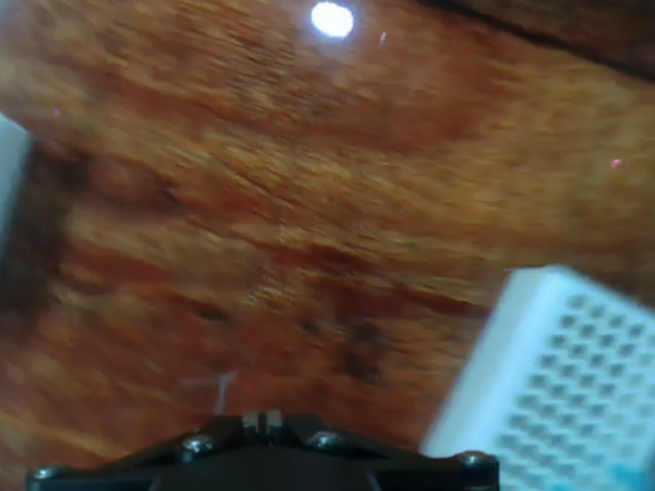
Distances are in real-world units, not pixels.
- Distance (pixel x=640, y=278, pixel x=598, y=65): 4.8 inches
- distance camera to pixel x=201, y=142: 14.6 inches
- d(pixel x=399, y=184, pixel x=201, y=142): 4.5 inches
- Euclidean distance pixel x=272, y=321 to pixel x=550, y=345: 5.6 inches
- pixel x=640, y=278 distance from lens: 15.1 inches
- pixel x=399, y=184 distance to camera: 14.9 inches
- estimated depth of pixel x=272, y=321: 14.5 inches
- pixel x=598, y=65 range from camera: 15.3 inches
